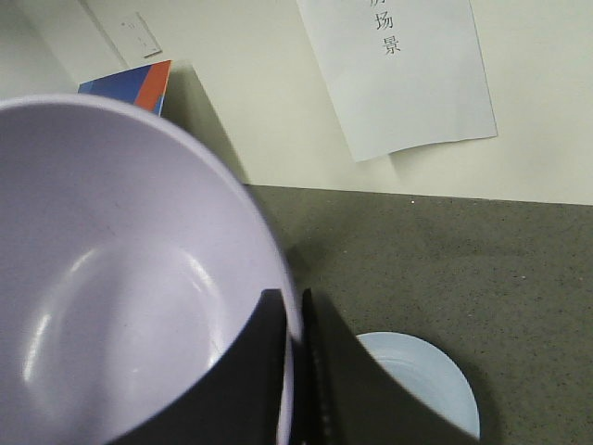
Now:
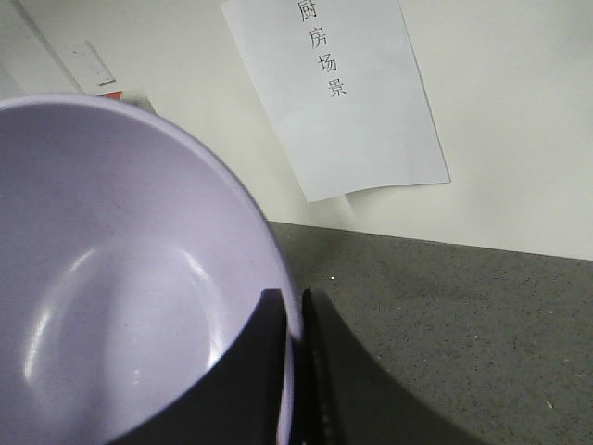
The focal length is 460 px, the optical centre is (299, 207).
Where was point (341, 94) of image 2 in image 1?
[395, 51]
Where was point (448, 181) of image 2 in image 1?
[496, 134]
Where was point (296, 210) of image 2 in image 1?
[336, 176]
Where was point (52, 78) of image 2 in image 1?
[96, 52]
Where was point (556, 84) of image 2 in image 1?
out of view
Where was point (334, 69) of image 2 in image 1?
[390, 26]
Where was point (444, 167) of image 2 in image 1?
[492, 122]
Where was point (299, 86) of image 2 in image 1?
[355, 44]
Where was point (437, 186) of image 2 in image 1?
[484, 142]
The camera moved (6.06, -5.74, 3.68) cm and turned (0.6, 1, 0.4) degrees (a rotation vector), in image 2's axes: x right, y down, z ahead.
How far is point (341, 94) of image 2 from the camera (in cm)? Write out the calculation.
In image 1: (395, 51)
Lens distortion: small
Corrected for the turn = (395, 51) rotated by (-0.6, -1, -0.4) degrees = (385, 56)
Parallax in x = 385 - 341 = 44 px
Pixels from centre = 385 - 299 = 86 px
Depth = (focal length · move right - pixels from centre · move ahead) / parallax = (460 · 6.06 - 86 · 3.68) / 44 = (2787.6 - 316.48) / 44 = 2471.12 / 44 = 56.2 cm
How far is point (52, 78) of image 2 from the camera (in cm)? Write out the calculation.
In image 1: (96, 52)
Lens distortion: small
Corrected for the turn = (96, 52) rotated by (-0.6, -1, -0.4) degrees = (86, 58)
Parallax in x = 86 - 52 = 34 px
Pixels from centre = 86 - 299 = -213 px
Depth = (focal length · move right - pixels from centre · move ahead) / parallax = (460 · 6.06 - (-213) · 3.68) / 34 = (2787.6 - (-783.84)) / 34 = 3571.44 / 34 = 105.0 cm
